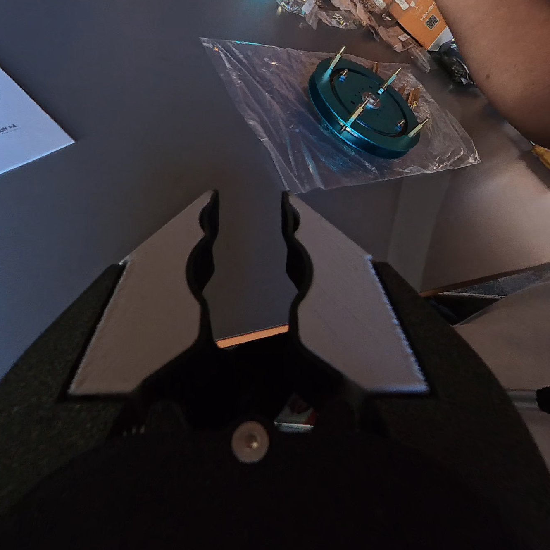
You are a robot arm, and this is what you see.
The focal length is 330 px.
- the surface at (438, 322) depth estimate: 82 millimeters.
- Euclidean distance the surface at (438, 322) to the surface at (234, 489): 56 millimeters.
- d(the surface at (178, 353), the surface at (458, 522)): 51 millimeters.
- measured depth of the surface at (234, 489): 51 millimeters.
